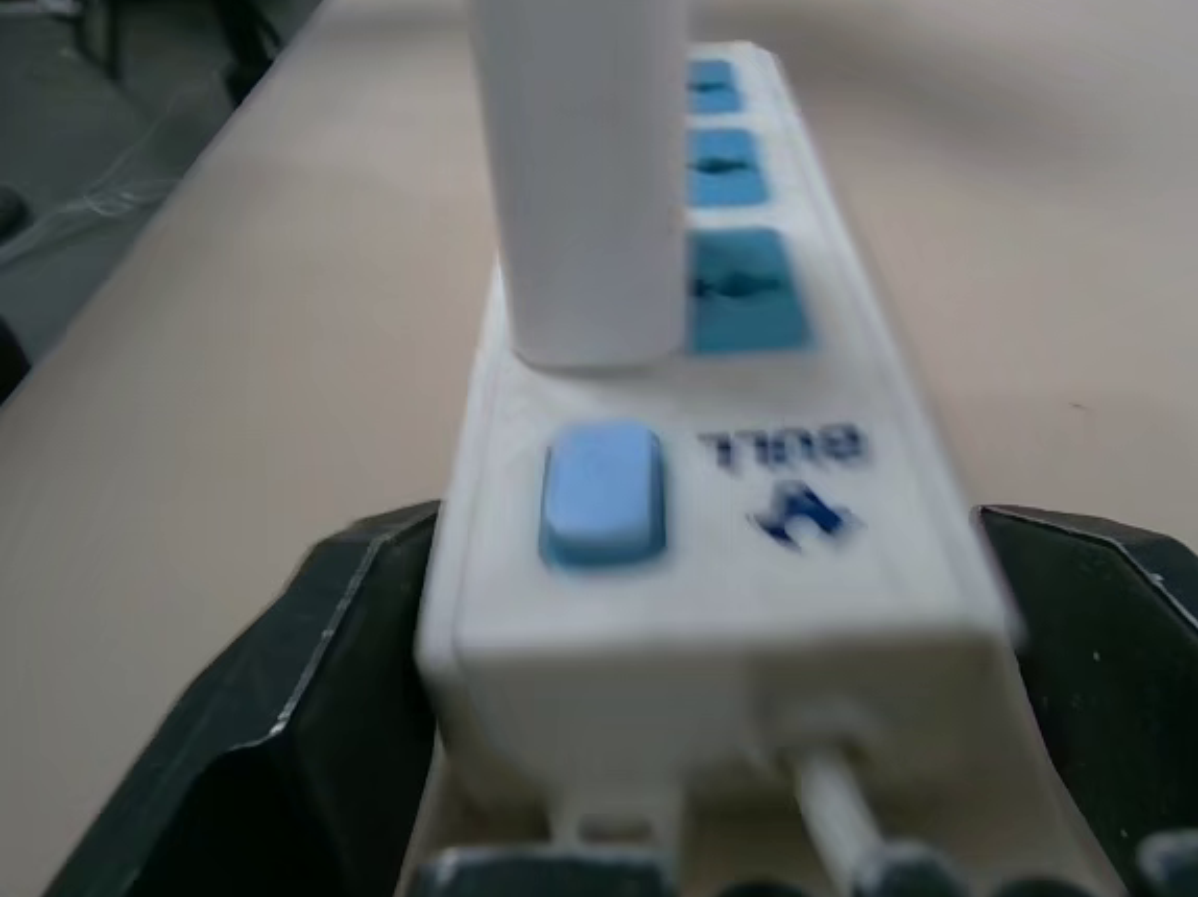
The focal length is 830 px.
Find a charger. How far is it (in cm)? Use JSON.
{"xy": [583, 157], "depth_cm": 8.9}
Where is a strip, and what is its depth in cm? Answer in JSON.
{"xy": [710, 553], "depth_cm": 8.4}
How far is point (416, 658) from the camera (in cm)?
7.5
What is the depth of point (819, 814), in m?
0.08
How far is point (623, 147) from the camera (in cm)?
8.9
